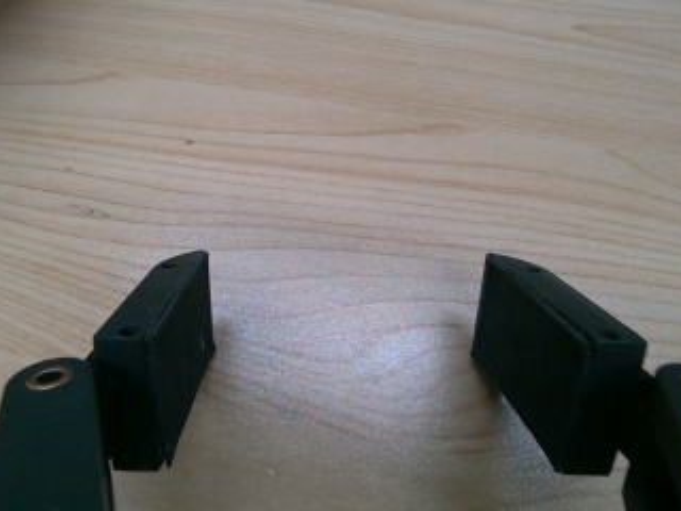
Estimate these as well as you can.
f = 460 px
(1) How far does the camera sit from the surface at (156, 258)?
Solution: 11.6 centimeters.
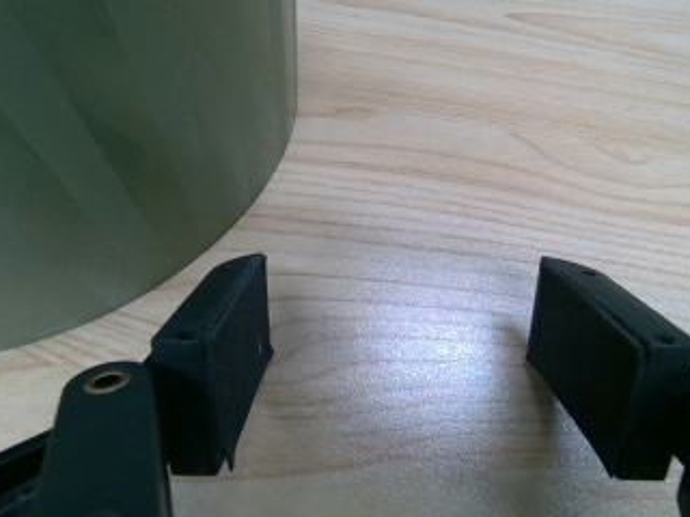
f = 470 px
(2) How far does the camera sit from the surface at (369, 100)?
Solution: 15.0 centimeters.
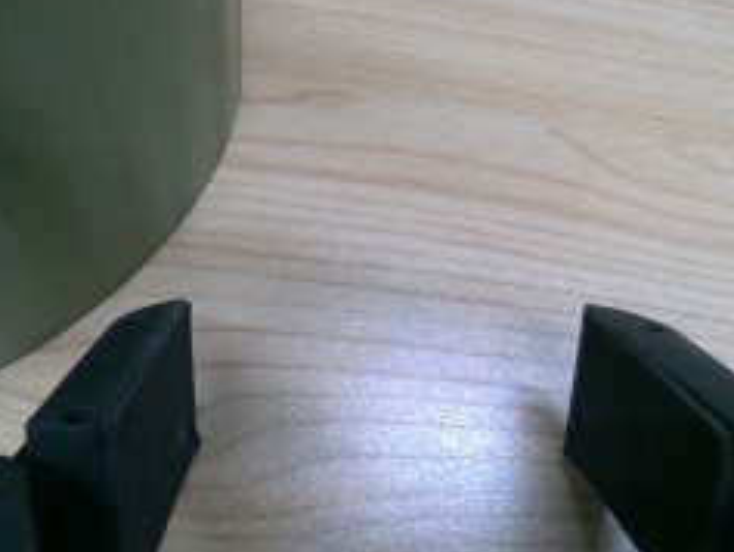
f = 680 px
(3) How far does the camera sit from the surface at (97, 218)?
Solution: 10.4 centimeters.
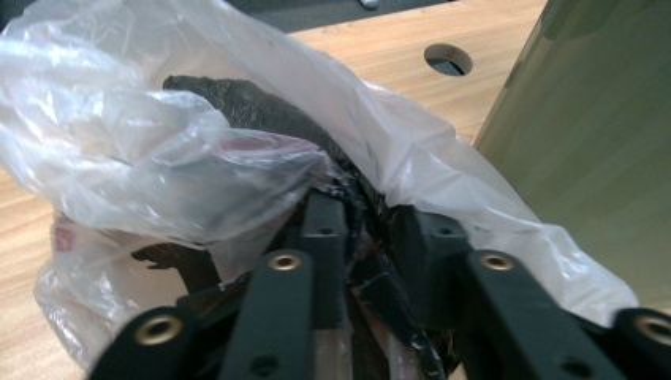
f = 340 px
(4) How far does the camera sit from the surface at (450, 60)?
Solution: 35.2 centimeters.
